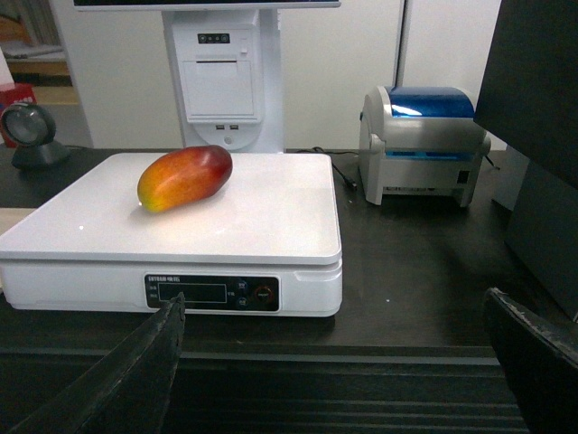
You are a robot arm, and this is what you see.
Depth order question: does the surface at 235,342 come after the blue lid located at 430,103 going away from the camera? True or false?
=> false
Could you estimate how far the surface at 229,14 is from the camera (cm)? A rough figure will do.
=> 52 cm
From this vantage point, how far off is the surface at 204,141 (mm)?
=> 645 mm
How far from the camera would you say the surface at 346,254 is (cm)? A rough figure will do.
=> 49 cm
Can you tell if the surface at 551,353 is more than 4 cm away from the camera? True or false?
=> true
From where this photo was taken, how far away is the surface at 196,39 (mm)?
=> 537 mm
